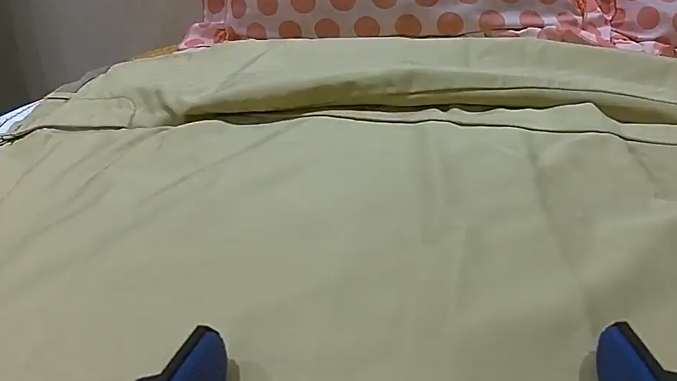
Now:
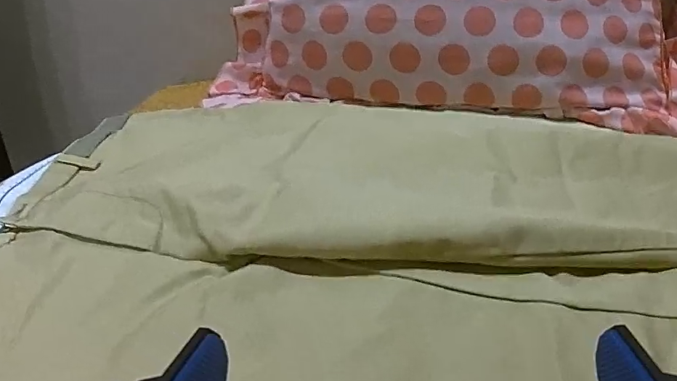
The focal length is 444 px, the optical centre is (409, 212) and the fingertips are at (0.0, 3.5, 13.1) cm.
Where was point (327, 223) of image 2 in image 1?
[262, 84]
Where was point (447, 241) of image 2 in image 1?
[352, 82]
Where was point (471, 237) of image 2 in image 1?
[370, 78]
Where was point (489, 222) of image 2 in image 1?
[388, 70]
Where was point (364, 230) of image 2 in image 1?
[291, 83]
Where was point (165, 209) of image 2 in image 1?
[138, 99]
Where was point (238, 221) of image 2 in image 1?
[196, 92]
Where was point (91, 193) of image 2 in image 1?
[79, 100]
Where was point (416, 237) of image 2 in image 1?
[329, 82]
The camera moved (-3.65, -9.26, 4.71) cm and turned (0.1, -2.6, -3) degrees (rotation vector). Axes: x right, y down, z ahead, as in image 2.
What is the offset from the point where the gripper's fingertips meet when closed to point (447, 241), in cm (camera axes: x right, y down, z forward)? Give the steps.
Same point in image 1: (352, 82)
Lens distortion: small
With the camera's turn undone = (352, 82) rotated by (-0.1, 2.6, 3) degrees = (379, 81)
Disparity in y = 81 - 241 = -160 px
Pixels from centre = 81 - 212 = -131 px
Depth = (focal length * move down - pixels from centre * move ahead) / disparity = (444 * (-9.26) - (-131) * 4.71) / (-160) = (-4111.44 - (-617.01)) / (-160) = -3494.43 / (-160) = 21.8 cm
Right of the camera = (x - centre x) * depth / focal length = (447 - 409) * 21.8 / 444 = 1.9 cm
Down from the camera = (y - centre y) * depth / focal length = (241 - 212) * 21.8 / 444 = 1.4 cm
Offset = (right, down, depth) - fingertips = (1.9, 1.4, 21.8) - (0.0, 3.5, 13.1) = (1.9, -2.1, 8.7) cm
If I closed now, would that point be between the fingertips? no
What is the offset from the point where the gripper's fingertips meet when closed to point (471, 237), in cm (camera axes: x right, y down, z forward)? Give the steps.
Same point in image 1: (370, 78)
Lens distortion: small
With the camera's turn undone = (370, 78) rotated by (-0.1, 2.6, 3) degrees = (397, 78)
Disparity in y = 78 - 237 = -159 px
Pixels from centre = 78 - 212 = -134 px
Depth = (focal length * move down - pixels from centre * move ahead) / disparity = (444 * (-9.26) - (-134) * 4.71) / (-159) = (-4111.44 - (-631.14)) / (-159) = -3480.3 / (-159) = 21.9 cm
Right of the camera = (x - centre x) * depth / focal length = (471 - 409) * 21.9 / 444 = 3.1 cm
Down from the camera = (y - centre y) * depth / focal length = (237 - 212) * 21.9 / 444 = 1.2 cm
Offset = (right, down, depth) - fingertips = (3.1, 1.2, 21.9) - (0.0, 3.5, 13.1) = (3.1, -2.3, 8.8) cm
If I closed now, would that point be between the fingertips? no
